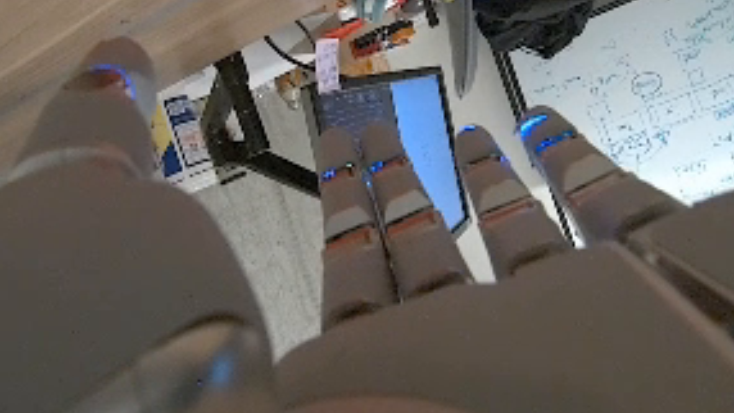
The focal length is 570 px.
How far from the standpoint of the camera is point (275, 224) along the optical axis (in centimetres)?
189.9

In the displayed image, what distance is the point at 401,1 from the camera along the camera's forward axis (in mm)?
1046

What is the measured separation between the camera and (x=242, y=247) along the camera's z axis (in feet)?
5.57

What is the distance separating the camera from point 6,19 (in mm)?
405

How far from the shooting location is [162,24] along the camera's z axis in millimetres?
554

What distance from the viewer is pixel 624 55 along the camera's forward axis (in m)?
2.00

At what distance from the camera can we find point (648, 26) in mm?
1954

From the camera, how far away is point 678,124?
78.69 inches

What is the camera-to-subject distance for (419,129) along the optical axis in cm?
116.6
